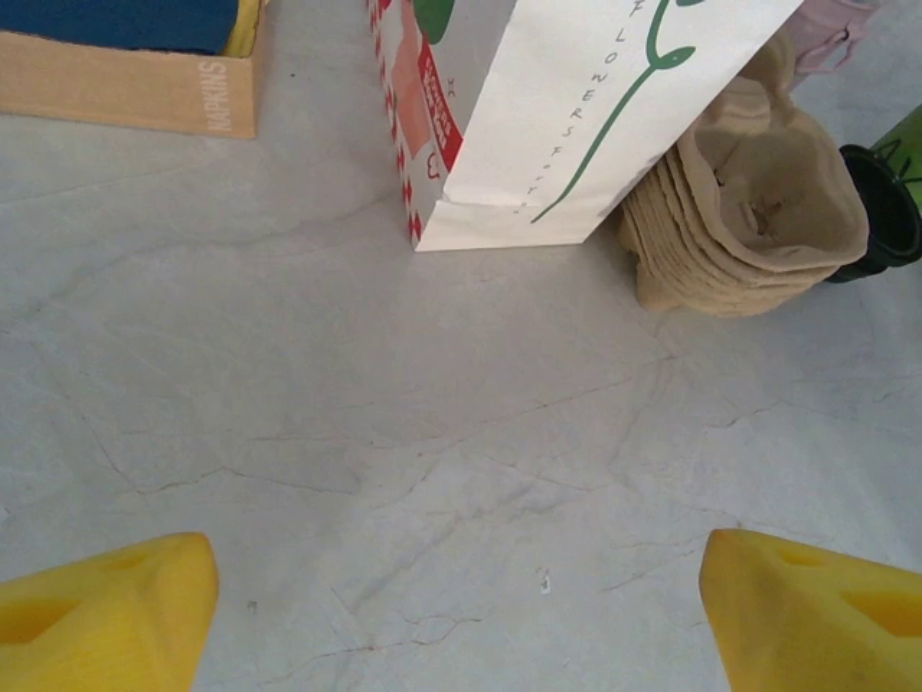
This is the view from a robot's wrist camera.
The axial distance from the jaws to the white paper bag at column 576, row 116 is 18.7 centimetres.
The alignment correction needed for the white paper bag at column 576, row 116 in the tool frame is 5.2 centimetres to the right and 5.6 centimetres up.
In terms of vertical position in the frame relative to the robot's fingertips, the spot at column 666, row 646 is further down.
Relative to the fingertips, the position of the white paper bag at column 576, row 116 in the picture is higher.
